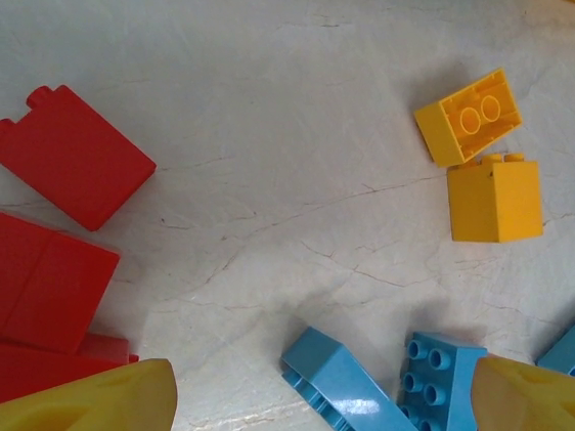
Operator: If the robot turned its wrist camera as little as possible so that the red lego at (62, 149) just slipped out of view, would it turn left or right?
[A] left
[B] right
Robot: B
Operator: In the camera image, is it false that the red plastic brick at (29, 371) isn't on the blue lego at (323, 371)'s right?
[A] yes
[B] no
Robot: B
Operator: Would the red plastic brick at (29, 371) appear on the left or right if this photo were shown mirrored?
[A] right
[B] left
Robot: A
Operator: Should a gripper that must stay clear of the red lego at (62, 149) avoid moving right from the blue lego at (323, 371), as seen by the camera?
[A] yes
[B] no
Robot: B
